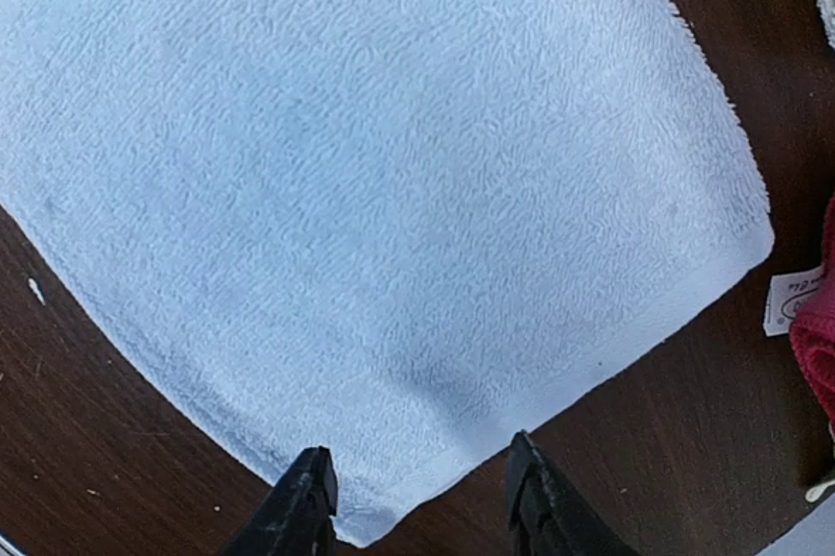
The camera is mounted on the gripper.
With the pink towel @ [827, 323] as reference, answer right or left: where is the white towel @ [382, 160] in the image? Left.
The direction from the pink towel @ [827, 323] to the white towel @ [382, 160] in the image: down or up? Up.
